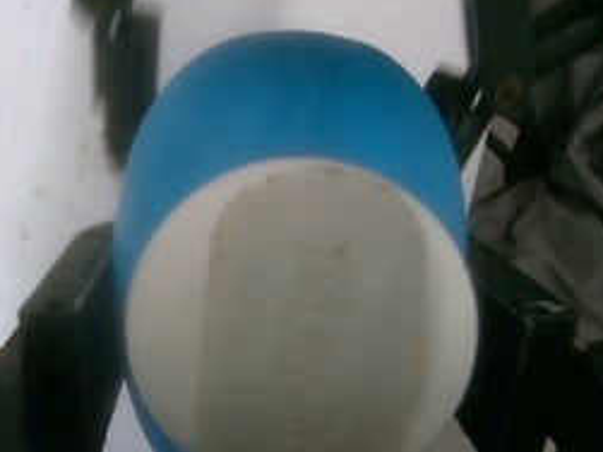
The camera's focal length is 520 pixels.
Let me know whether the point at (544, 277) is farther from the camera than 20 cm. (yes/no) yes
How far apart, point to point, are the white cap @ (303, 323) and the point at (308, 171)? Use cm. 1.9 cm
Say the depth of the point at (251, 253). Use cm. 6.4 cm
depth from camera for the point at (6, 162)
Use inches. 13.0 in
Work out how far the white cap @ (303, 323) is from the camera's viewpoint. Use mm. 65 mm
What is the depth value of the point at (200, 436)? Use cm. 6.6 cm
